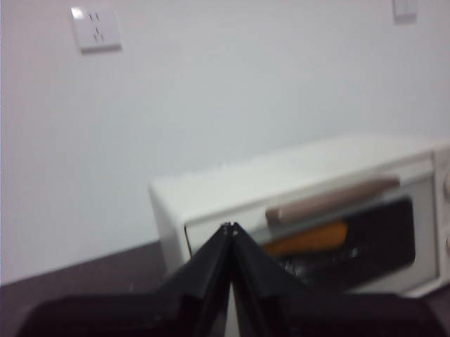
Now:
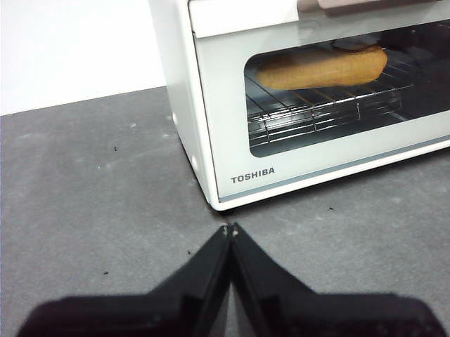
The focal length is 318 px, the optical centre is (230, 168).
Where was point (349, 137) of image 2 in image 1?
hidden
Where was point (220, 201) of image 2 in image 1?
out of view
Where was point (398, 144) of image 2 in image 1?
hidden
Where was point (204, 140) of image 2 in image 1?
hidden
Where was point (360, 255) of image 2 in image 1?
out of view
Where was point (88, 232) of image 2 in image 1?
out of view
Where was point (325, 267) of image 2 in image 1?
out of view
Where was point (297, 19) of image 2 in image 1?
[267, 224]
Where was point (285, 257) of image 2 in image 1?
out of view
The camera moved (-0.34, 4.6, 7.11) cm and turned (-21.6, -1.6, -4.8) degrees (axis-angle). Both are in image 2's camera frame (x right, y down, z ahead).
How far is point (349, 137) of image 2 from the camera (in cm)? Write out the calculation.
Match in image 1: hidden, so can't triangulate
Estimated depth: about 29.5 cm
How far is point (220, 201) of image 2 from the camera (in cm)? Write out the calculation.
Match in image 1: out of view, so can't triangulate
Estimated depth: about 28.4 cm
